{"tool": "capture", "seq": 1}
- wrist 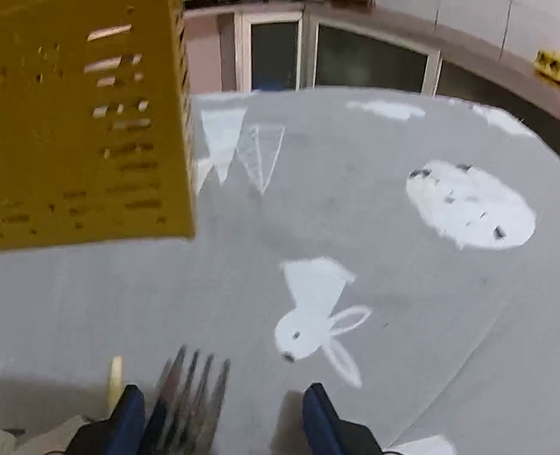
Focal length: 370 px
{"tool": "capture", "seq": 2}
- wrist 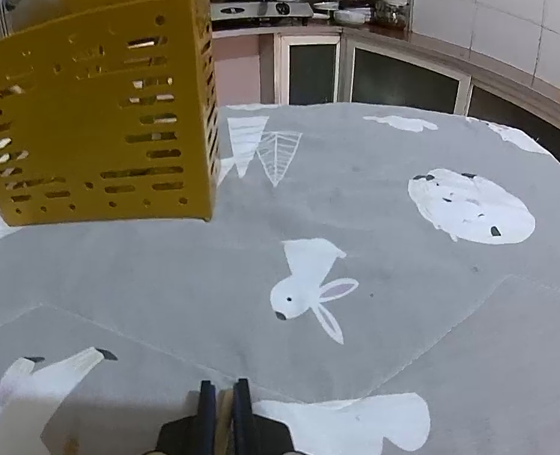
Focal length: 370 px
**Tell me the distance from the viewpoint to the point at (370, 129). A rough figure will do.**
33 centimeters

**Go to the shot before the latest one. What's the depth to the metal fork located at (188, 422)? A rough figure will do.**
11 centimeters

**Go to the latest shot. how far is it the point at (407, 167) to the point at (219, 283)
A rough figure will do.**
18 centimeters

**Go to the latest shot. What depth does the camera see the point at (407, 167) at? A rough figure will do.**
28 centimeters

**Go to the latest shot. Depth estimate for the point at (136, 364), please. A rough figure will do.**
13 centimeters

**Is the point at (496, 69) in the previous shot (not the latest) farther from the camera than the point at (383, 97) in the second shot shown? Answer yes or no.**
no

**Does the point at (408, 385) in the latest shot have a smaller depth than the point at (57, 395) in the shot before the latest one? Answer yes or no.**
no

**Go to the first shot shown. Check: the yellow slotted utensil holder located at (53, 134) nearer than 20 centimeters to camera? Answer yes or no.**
yes

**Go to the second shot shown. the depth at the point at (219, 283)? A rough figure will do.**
17 centimeters

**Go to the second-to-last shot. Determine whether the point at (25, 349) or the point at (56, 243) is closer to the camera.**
the point at (25, 349)

